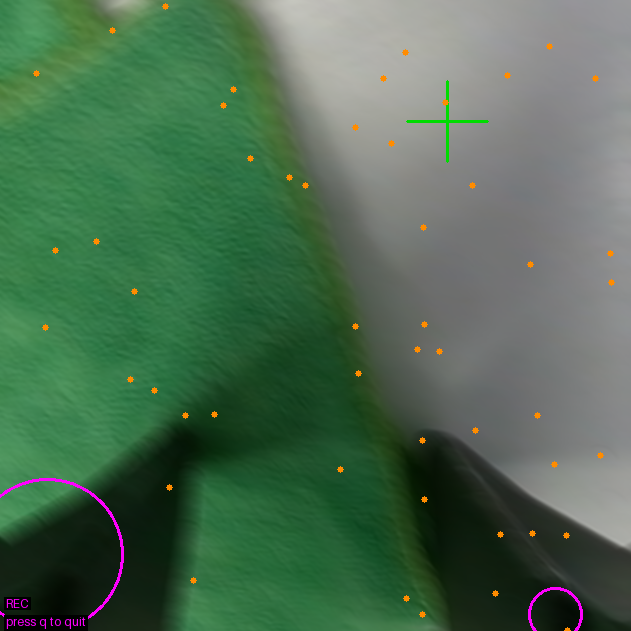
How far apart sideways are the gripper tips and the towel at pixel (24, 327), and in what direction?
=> Left: 5.5 cm
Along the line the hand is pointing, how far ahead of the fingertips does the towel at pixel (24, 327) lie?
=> 1.9 cm
